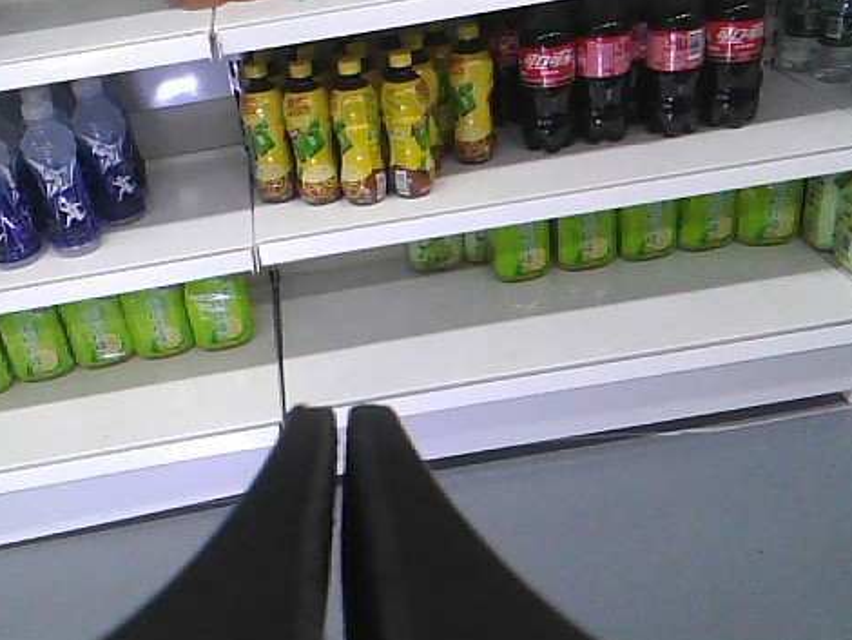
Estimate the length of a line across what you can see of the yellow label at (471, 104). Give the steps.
Physical size ≈ 12.8 cm
Edge pixels: (471, 55), (471, 142)
Apparent size = 142 − 55 = 87 px
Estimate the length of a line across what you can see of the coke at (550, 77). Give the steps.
Physical size ≈ 7.4 cm
Edge pixels: (521, 79), (574, 77)
Apparent size = √((574 − 521)² + (79 − 77)²) = 53 px
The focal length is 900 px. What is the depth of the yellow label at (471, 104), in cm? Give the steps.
Distance from the camera = focal length × physical size / apparent size = 900 × 12.8 / 87 = 132.4 cm
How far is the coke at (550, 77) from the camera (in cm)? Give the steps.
Distance from the camera = focal length × physical size / apparent size = 900 × 7.4 / 53 = 125.7 cm
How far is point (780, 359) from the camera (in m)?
1.333
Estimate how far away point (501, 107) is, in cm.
139.6
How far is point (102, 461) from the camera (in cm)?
128.0
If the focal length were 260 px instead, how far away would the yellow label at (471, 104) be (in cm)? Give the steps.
Distance from the camera = focal length × physical size / apparent size = 260 × 12.8 / 87 = 38.3 cm
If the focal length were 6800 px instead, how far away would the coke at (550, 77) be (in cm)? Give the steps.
Distance from the camera = focal length × physical size / apparent size = 6800 × 7.4 / 53 = 949.4 cm
